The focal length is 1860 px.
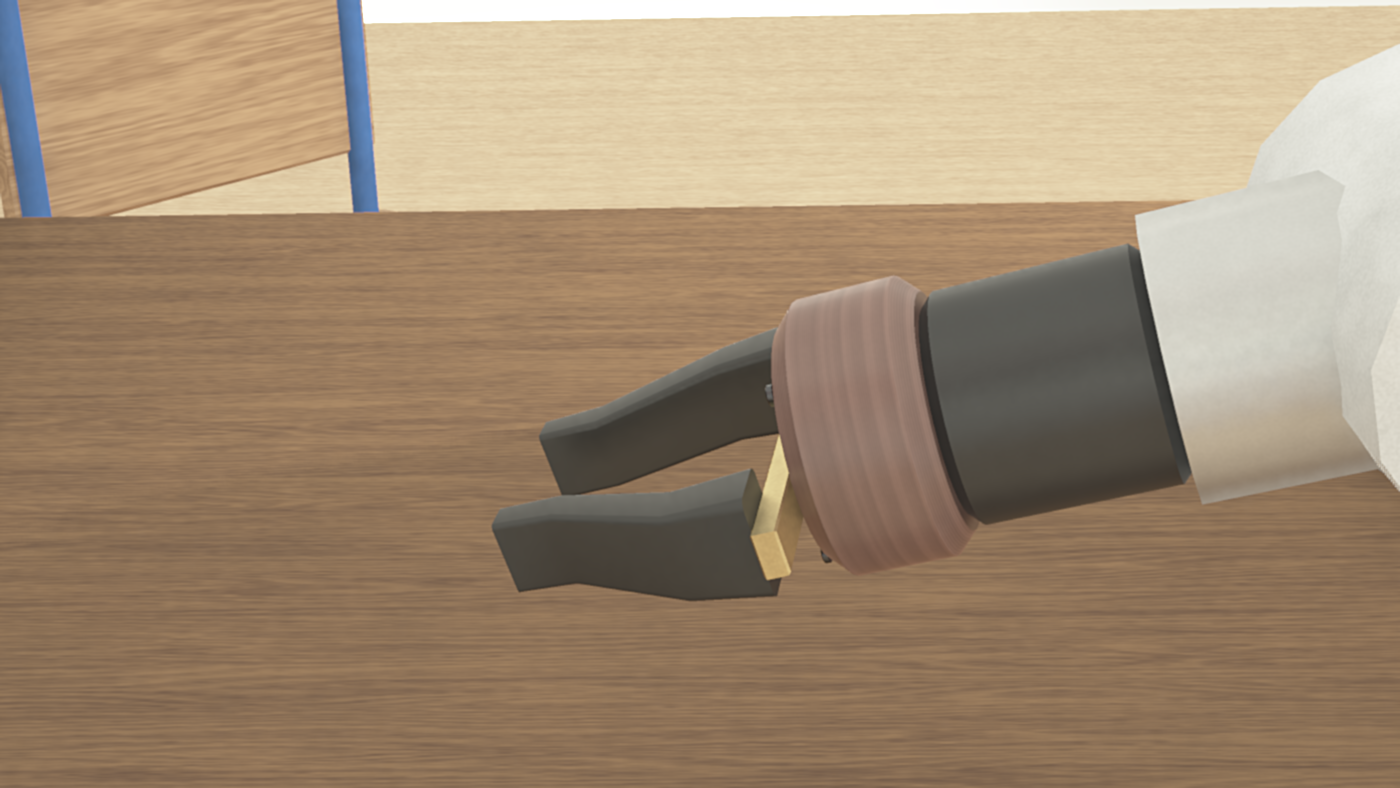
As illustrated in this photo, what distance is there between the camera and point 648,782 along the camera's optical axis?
2.148 ft

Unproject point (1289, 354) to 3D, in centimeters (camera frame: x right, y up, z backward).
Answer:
(12.0, 0.8, -37.9)

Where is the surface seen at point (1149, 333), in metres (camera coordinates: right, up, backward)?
(0.095, 0.013, -0.393)

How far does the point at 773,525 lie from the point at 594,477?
92 mm

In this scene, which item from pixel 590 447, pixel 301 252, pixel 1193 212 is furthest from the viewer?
pixel 301 252

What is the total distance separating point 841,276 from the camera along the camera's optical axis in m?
1.160

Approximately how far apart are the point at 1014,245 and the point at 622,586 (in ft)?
2.726

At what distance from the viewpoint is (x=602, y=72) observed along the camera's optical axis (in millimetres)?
4723

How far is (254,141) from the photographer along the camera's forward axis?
188.4 cm

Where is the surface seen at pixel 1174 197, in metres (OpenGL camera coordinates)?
(0.922, 0.382, -3.606)

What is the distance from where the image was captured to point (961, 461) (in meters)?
0.405

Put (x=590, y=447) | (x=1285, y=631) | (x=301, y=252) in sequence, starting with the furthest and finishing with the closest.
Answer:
1. (x=301, y=252)
2. (x=1285, y=631)
3. (x=590, y=447)

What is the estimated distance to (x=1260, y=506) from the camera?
849mm

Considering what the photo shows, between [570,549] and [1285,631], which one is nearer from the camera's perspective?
[570,549]

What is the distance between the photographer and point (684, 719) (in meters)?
0.692

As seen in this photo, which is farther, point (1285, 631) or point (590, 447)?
point (1285, 631)

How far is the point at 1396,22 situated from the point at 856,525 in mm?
5170

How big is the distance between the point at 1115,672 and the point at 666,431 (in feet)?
1.022

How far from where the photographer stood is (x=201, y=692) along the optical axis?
0.717 meters

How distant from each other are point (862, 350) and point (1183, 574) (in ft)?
1.401

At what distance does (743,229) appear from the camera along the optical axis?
4.115ft

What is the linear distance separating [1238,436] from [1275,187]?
0.056m

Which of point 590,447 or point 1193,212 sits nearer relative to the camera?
point 1193,212
